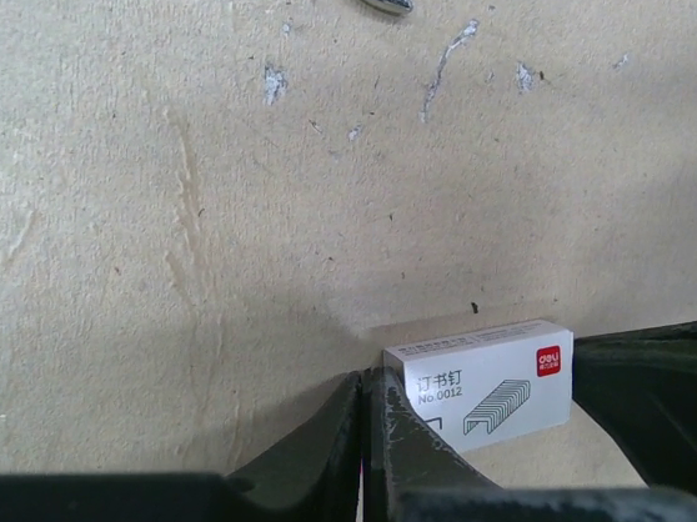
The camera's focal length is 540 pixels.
> Would a move to the left bring the gripper in line with the small white box at x=490, y=376?
no
> Find the distance between the small white box at x=490, y=376 and the camera. A rough figure will do.
150 mm
